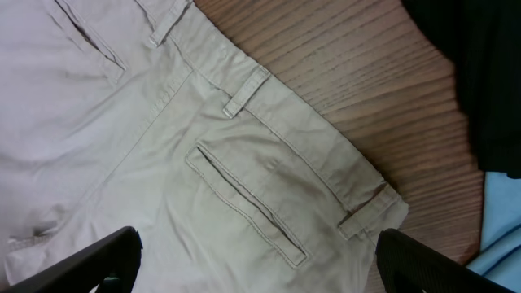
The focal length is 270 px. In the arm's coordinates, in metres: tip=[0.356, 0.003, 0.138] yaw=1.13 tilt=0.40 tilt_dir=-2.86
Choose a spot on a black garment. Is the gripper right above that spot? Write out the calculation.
Black garment: pixel (470, 28)
Spot straight below the gripper: (303, 163)
Error right in the image ≈ 0.109 m
Error up in the image ≈ 0.100 m
Image right, in the arm's axes = (cos(yaw), sin(yaw)) = (cos(1.13), sin(1.13)) = (0.427, 0.904)
Image up, in the arm's axes = (-sin(yaw), cos(yaw)) = (-0.904, 0.427)
Move = error right × image right + error up × image up = 0.109 × (0.427, 0.904) + 0.100 × (-0.904, 0.427) = (-0.044, 0.141) m
Goal = tip + move = (0.356, 0.003) + (-0.044, 0.141) = (0.312, 0.144) m
Length of the move = √((-0.044)² + 0.141²) = 0.148 m
Lined up (within 0.02 m)? 0.148 ≥ 0.02, so no
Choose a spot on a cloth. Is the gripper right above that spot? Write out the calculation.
Cloth: pixel (164, 142)
Spot straight below the gripper: (303, 163)
Error right in the image ≈ -0.144 m
Error up in the image ≈ 0.014 m
Image right, in the arm's axes = (cos(yaw), sin(yaw)) = (cos(1.13), sin(1.13)) = (0.427, 0.904)
Image up, in the arm's axes = (-sin(yaw), cos(yaw)) = (-0.904, 0.427)
Move = error right × image right + error up × image up = -0.144 × (0.427, 0.904) + 0.014 × (-0.904, 0.427) = (-0.074, -0.124) m
Goal = tip + move = (0.356, 0.003) + (-0.074, -0.124) = (0.282, -0.121) m
Length of the move = √((-0.074)² + (-0.124)²) = 0.144 m
Lined up (within 0.02 m)? 0.144 ≥ 0.02, so no
